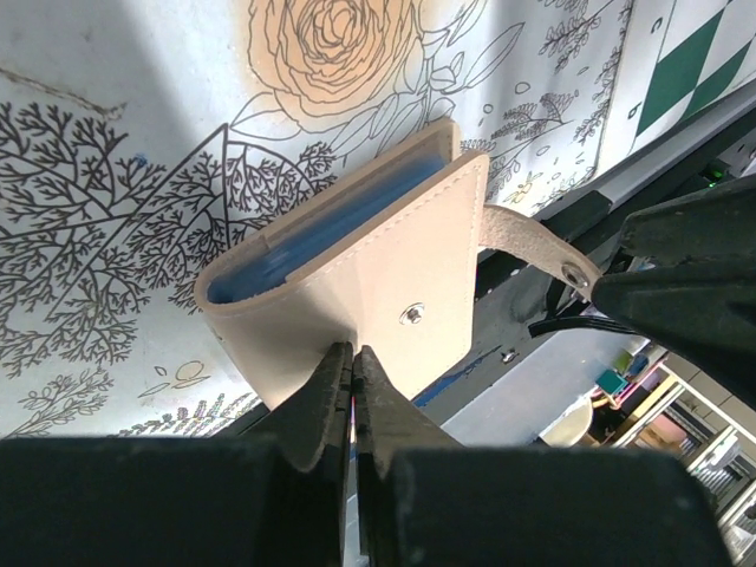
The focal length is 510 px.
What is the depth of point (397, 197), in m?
0.126
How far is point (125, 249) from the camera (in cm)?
9.6
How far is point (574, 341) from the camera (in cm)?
41.7
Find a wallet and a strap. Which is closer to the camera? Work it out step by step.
Wallet: at (353, 272), depth ~ 12.1 cm
Strap: at (513, 233), depth ~ 16.4 cm
Compare the depths: 12.1 < 16.4
Closer: wallet
